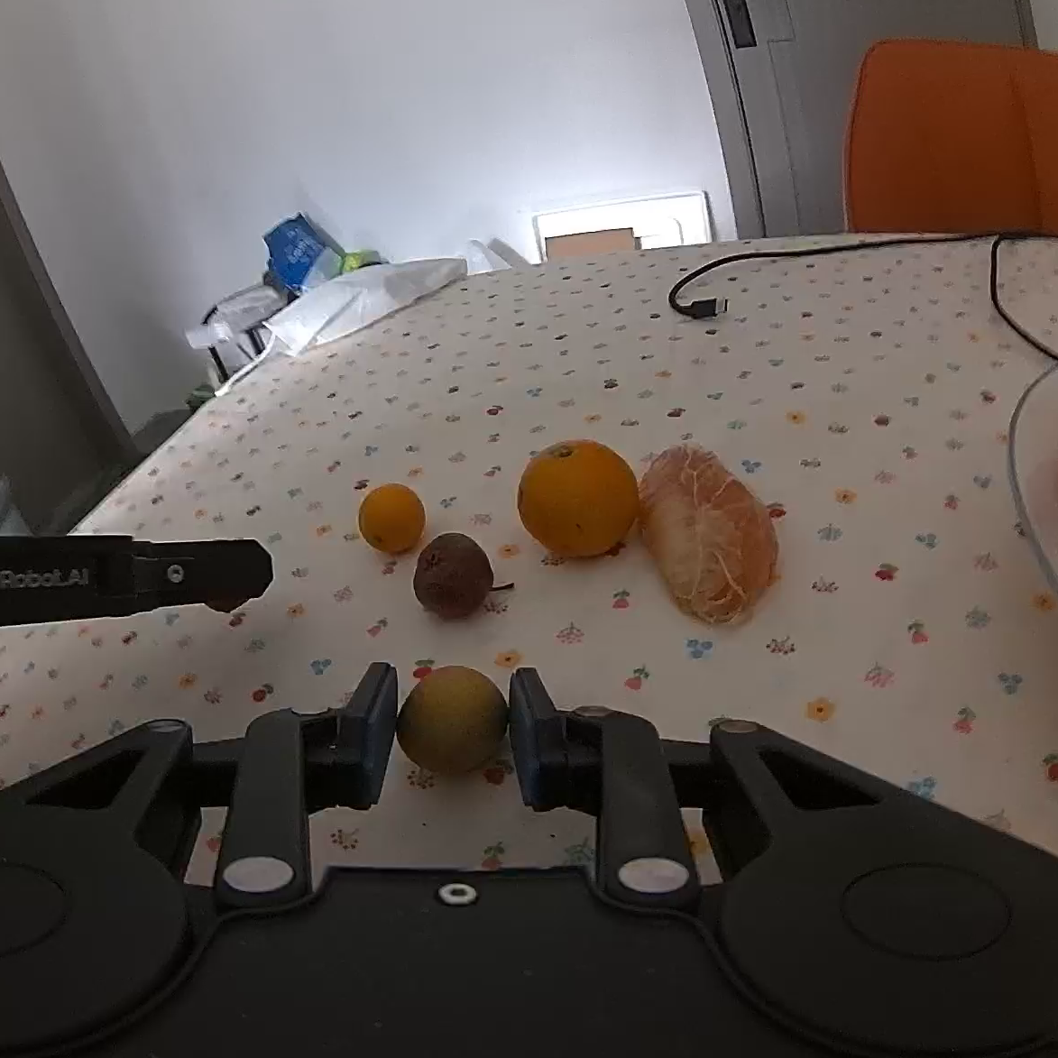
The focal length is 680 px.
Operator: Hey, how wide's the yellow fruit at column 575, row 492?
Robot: 3.8 centimeters
